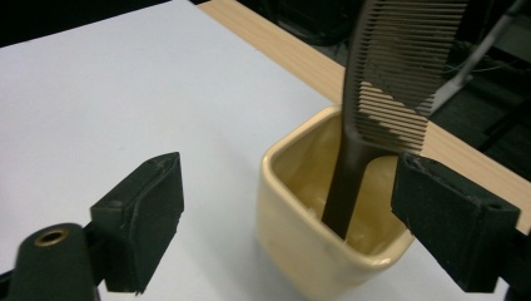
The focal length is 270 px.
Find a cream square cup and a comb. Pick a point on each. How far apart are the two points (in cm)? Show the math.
Cream square cup: pixel (327, 265), depth: about 13.7 cm
Comb: pixel (405, 31), depth: about 13.9 cm
Offset across the image: about 12.6 cm
Depth offset = 13.9 - 13.7 = 0.2 cm
Total distance = sqrt(offset across the image^2 + depth offset^2) = sqrt(12.6^2 + 0.2^2) = 12.6 cm
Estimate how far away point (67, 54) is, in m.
0.362
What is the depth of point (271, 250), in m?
0.198
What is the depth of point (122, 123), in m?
0.297
